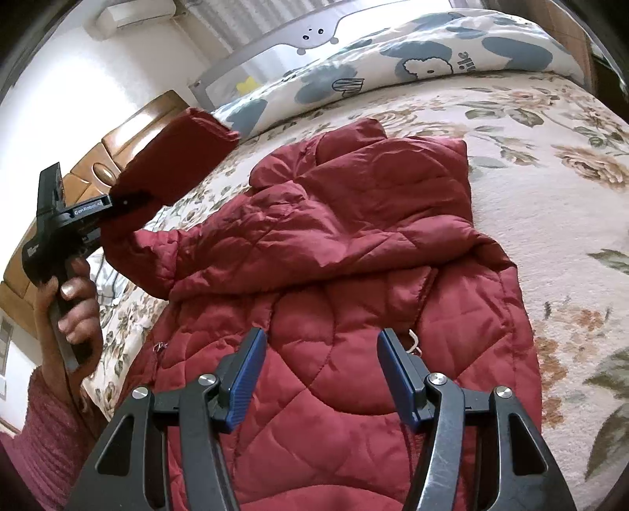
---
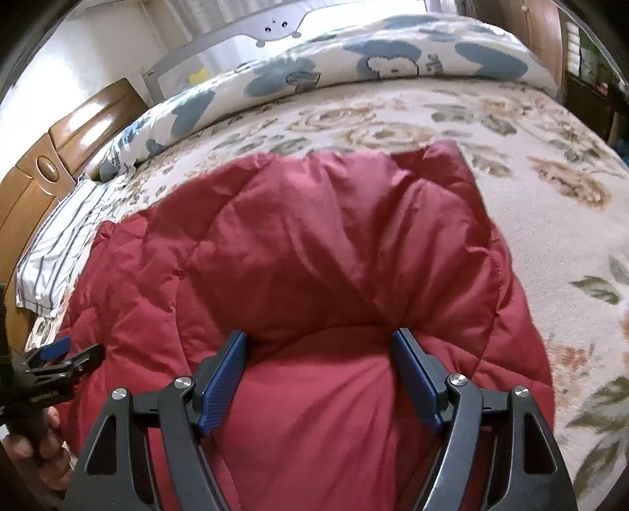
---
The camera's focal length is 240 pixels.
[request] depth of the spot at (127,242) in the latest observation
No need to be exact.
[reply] About 19 cm.
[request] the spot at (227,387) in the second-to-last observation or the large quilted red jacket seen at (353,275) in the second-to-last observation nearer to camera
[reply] The spot at (227,387) in the second-to-last observation, by the look of it.
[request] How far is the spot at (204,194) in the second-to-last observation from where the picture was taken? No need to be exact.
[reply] 69 cm.
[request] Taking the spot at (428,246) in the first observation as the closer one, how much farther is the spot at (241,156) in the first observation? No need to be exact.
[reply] My estimate is 56 cm.
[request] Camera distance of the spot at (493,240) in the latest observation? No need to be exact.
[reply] Approximately 11 cm.
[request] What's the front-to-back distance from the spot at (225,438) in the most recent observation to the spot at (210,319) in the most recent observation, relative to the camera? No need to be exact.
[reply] Close to 4 cm.
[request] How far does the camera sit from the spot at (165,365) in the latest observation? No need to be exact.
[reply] About 11 cm from the camera.
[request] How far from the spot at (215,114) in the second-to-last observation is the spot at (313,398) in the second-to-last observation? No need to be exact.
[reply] That's roughly 130 cm.
